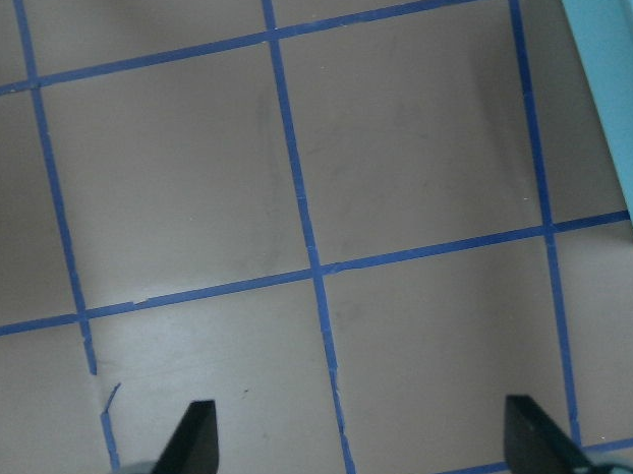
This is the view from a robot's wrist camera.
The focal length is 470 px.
Input: How far from the camera would you say the spot at <105, 43> is? Use centimetres.
Output: Close to 46.8 cm.
Input: How far from the camera would you say the spot at <216, 246> is? Use centimetres.
Output: Close to 48.3 cm.
Input: How far from the camera would you say the spot at <607, 450> is? Use centimetres.
Output: Close to 49.2 cm.
Input: How far from the camera would you say the spot at <2, 198> is? Use centimetres.
Output: Close to 48.3 cm.
Input: How far from the camera would you say the spot at <531, 188> is? Use centimetres.
Output: Close to 46.9 cm.
Input: How far from the camera would you say the spot at <466, 20> is? Use centimetres.
Output: Close to 45.7 cm.
